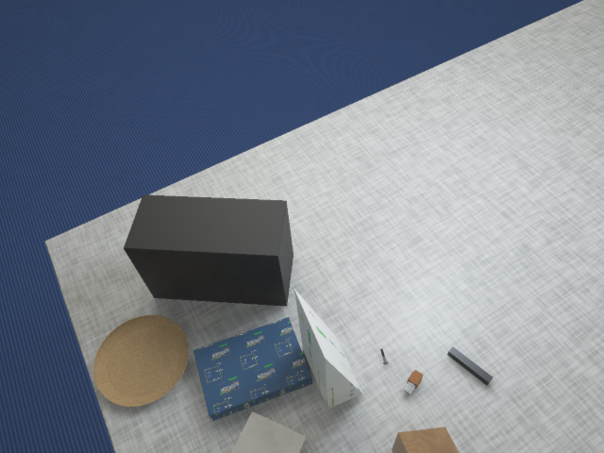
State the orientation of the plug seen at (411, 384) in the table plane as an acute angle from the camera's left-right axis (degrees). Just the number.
53

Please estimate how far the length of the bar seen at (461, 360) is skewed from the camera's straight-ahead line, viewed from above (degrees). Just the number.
41

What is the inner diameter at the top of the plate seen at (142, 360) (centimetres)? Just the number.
14.2

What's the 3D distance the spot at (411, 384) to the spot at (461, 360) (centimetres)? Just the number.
8.4

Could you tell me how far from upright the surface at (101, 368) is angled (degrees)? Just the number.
66

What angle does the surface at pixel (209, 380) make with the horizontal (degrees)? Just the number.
0

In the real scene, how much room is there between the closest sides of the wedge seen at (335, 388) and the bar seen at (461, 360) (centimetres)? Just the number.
14.0

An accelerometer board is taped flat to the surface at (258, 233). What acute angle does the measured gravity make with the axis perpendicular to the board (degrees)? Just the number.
0

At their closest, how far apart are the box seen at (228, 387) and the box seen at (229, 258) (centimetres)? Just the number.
3.1

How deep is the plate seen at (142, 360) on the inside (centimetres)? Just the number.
0.9

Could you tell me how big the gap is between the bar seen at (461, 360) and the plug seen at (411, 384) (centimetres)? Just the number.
5.4

